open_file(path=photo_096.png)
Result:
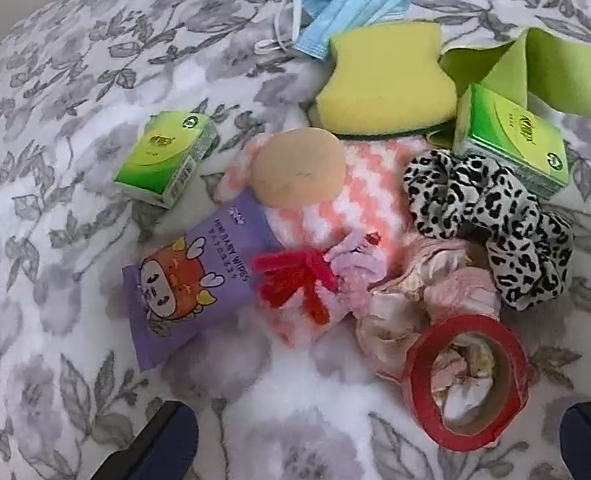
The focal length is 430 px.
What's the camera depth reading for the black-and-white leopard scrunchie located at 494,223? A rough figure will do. Close to 7 inches.
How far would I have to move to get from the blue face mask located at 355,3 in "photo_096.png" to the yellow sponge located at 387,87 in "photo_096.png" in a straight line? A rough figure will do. Approximately 4 inches.
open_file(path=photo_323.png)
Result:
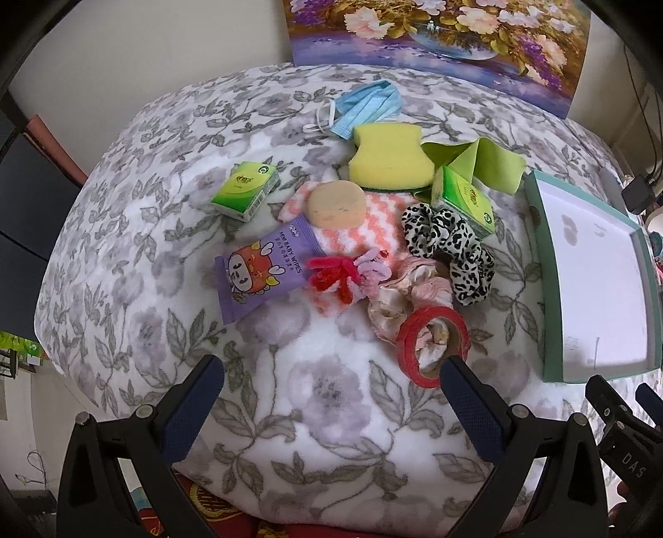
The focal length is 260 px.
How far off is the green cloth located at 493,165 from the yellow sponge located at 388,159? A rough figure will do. Estimated: 4 inches.
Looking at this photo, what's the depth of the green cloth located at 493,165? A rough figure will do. 7 inches from the camera.
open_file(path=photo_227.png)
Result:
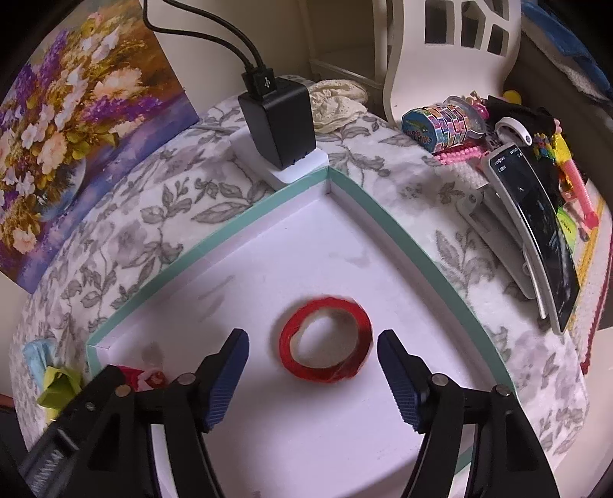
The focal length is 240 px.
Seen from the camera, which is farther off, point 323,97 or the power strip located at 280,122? Point 323,97 is the farther one.
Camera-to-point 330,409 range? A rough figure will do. It's roughly 5 inches from the lens.
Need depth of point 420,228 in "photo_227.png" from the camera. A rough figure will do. 7 inches from the camera.
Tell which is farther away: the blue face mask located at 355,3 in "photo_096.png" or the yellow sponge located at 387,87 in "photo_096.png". The blue face mask is deeper.
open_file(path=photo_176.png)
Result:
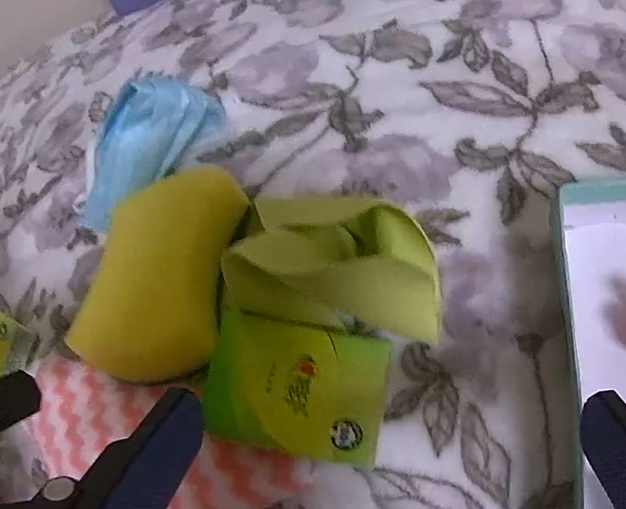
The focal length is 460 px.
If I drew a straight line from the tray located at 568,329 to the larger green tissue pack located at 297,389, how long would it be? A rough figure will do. Approximately 4 inches.
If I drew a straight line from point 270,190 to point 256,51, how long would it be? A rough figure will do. About 5 inches, straight-line.
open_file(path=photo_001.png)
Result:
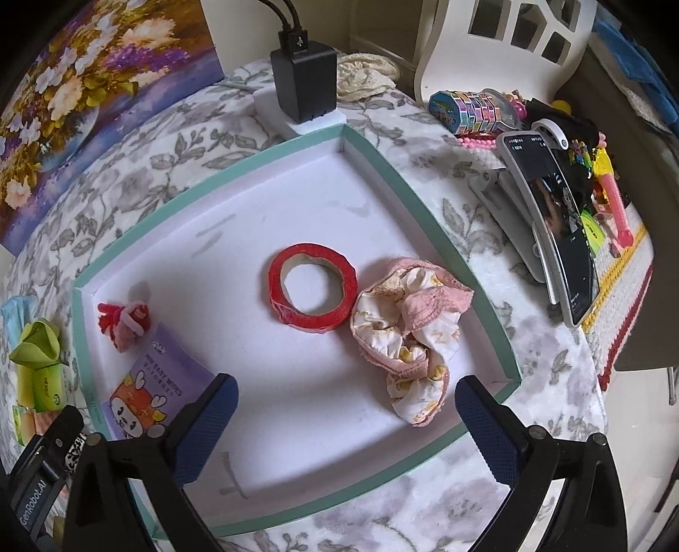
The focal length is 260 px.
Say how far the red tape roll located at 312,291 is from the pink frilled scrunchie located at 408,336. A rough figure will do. Around 3 inches.
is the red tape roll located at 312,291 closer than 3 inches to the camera No.
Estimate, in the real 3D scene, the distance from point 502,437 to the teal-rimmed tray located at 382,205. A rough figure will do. About 7 inches apart.
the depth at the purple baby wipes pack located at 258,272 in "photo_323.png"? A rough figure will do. 8 inches.
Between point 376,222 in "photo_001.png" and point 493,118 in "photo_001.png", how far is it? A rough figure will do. About 8 inches, straight-line.
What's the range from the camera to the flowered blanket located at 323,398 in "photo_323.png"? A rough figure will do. Looks like 7 inches.
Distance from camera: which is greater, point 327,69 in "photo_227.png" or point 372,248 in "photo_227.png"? Point 327,69 in "photo_227.png" is deeper.
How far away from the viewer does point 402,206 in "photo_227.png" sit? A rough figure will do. Maybe 7 inches.
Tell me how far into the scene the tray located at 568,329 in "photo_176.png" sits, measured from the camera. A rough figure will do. It's about 5 inches away.
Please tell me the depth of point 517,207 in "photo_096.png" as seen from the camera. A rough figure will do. About 7 inches.
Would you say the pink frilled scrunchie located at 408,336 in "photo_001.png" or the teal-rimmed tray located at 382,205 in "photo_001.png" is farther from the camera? the teal-rimmed tray
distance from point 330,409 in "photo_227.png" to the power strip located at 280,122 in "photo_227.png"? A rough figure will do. About 8 inches apart.
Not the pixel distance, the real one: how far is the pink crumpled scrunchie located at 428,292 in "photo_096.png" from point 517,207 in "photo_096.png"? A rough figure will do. Roughly 2 inches.
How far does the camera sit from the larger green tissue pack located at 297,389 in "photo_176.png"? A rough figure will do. Close to 6 inches.
